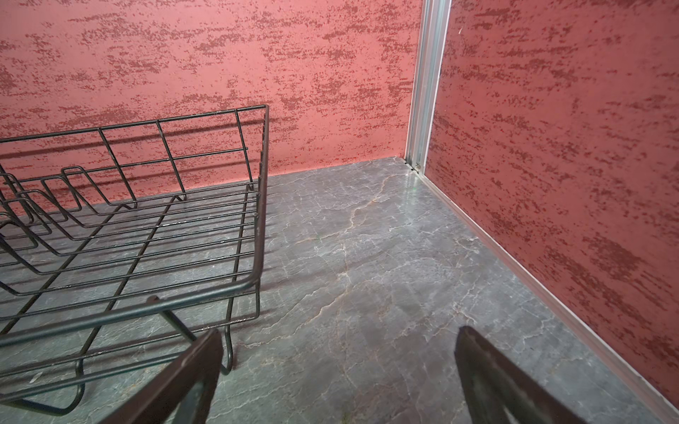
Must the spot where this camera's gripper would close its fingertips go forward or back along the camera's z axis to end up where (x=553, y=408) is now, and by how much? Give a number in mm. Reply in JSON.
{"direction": "back", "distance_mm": 38}

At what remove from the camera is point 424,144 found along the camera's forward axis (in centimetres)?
48.7

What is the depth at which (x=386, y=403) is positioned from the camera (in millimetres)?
171

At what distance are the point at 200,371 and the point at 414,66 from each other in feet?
1.637

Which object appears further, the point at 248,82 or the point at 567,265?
the point at 248,82

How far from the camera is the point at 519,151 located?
298mm

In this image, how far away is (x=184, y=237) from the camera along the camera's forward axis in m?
0.322

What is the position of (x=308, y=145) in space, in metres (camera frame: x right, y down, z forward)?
(-0.053, -0.111, 0.468)

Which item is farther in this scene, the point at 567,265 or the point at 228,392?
the point at 567,265

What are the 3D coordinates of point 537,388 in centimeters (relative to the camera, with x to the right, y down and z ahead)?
(5.2, 4.4, 6.2)

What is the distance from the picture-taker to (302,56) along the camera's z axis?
0.387 meters

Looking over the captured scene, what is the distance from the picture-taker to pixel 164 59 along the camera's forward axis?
34.9cm

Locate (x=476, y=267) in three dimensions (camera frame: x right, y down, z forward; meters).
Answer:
(0.154, 0.063, 0.261)

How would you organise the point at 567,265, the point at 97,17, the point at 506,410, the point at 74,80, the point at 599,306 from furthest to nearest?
the point at 74,80
the point at 97,17
the point at 567,265
the point at 599,306
the point at 506,410

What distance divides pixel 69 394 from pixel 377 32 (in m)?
0.536

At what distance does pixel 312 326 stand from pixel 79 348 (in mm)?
207

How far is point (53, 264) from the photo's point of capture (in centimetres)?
29.1

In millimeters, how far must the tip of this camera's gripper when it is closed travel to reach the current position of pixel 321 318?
138

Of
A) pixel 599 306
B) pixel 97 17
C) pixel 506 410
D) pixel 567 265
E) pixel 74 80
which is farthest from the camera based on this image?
pixel 74 80

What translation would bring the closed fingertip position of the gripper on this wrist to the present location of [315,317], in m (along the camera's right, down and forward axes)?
(-0.017, 0.048, 0.130)

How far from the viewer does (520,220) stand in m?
0.311

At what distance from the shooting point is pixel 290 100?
1.366 feet

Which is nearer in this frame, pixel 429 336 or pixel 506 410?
pixel 506 410

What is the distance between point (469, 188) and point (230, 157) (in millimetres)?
424

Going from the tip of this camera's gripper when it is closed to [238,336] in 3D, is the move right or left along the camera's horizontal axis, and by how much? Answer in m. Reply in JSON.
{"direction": "left", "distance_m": 0.086}

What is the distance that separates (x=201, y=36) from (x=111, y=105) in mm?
171

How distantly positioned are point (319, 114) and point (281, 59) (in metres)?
0.102
